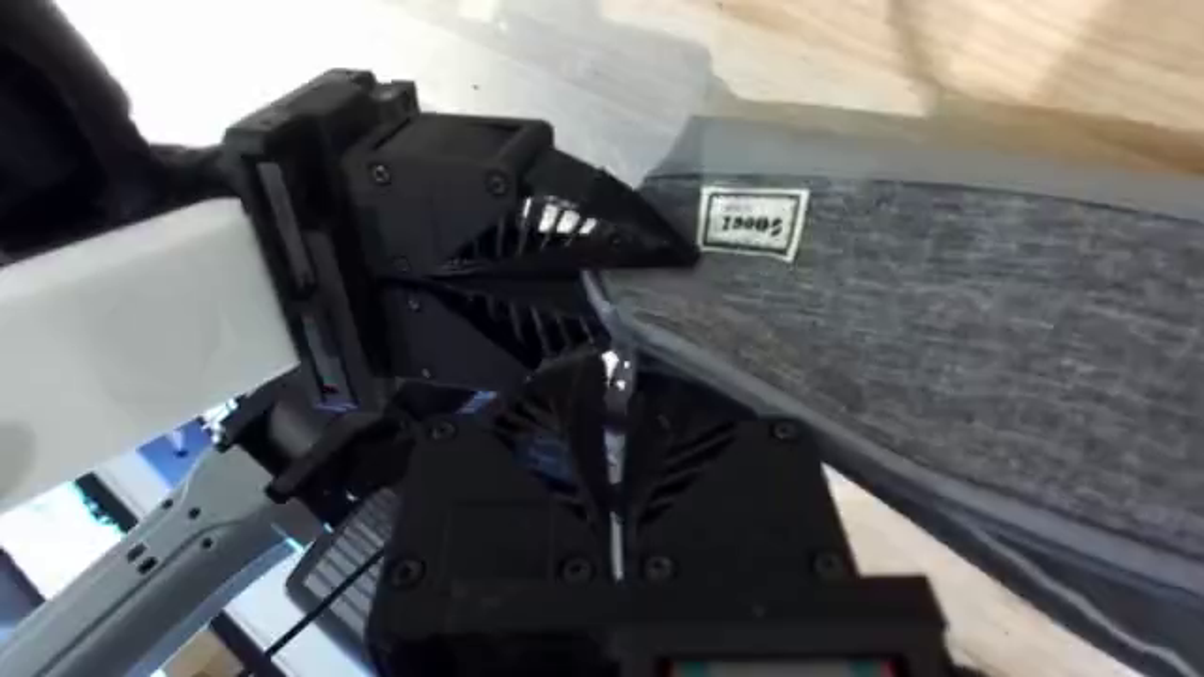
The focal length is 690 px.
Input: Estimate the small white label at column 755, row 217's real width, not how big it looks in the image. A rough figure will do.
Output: Roughly 2 centimeters.
